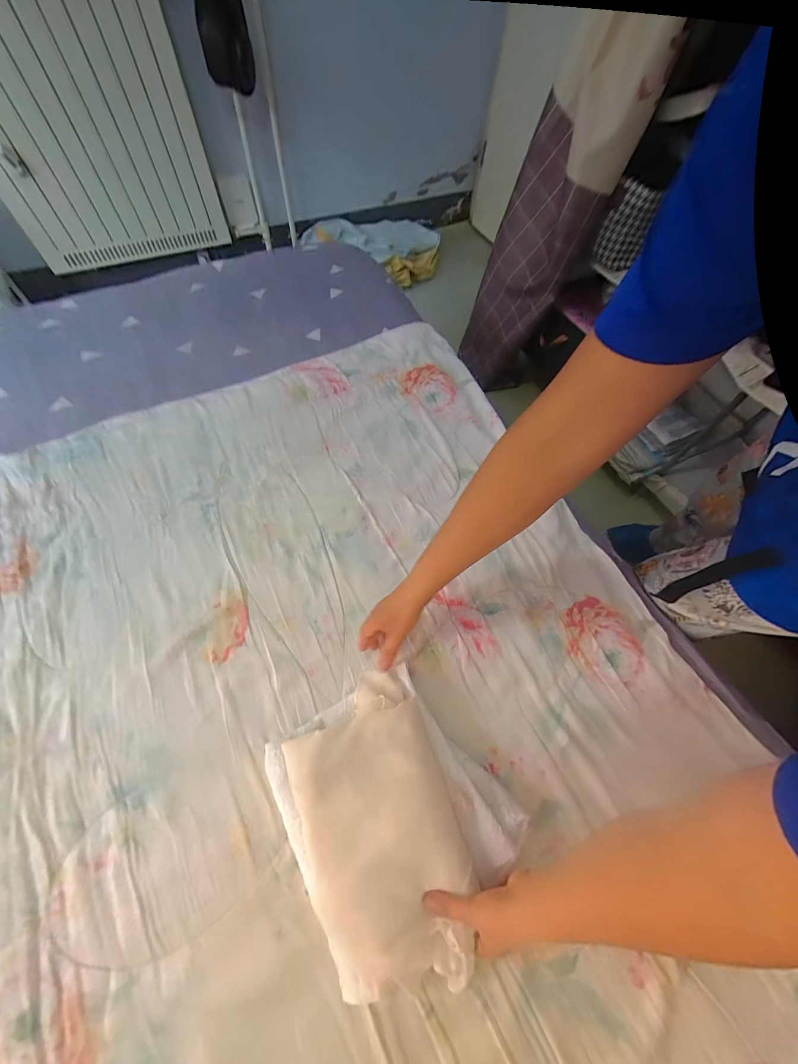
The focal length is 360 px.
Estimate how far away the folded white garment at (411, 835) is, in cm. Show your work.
Edge pixels: (358, 681), (466, 985)
Actual span ≈ 38.6 cm
Span in the image = √((466 - 358)² + (985 - 681)²) = 323 px
Distance from the camera = focal length · actual span / span in the image = 360 · 38.6 / 323 = 43.0 cm
